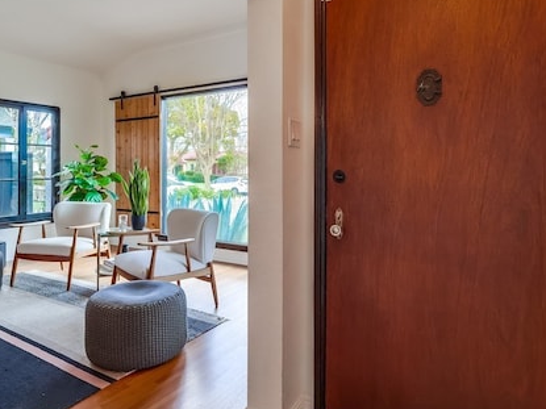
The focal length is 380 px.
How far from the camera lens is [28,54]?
457 cm

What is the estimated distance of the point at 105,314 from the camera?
2.10m

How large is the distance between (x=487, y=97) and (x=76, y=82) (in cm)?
538

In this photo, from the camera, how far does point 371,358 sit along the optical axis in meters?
1.66

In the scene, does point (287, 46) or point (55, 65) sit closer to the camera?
point (287, 46)

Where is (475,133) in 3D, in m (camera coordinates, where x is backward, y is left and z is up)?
(-1.40, -0.73, 0.26)

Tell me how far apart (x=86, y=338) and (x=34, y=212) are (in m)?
3.41

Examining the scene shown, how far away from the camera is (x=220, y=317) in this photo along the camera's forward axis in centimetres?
296

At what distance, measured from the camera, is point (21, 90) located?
4.60 m

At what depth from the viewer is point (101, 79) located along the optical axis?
5.49 m

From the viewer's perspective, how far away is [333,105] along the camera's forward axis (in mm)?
1646

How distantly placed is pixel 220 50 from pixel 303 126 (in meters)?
3.15

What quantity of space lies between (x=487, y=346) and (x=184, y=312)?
1.60 m

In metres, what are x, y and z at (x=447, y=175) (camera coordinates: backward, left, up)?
(-1.46, -0.65, 0.11)

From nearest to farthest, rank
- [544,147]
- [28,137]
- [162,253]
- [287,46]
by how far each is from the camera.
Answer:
[544,147] → [287,46] → [162,253] → [28,137]

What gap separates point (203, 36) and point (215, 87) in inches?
26.8

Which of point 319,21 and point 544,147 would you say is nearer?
point 544,147

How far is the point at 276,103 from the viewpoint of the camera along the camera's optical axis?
154 cm

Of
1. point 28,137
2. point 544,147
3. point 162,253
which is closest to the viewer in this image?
point 544,147

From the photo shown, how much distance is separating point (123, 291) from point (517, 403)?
6.42ft

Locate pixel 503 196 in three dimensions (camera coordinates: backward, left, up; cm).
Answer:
(-139, -81, 3)

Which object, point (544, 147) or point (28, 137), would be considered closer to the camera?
point (544, 147)

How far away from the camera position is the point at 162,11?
385 cm
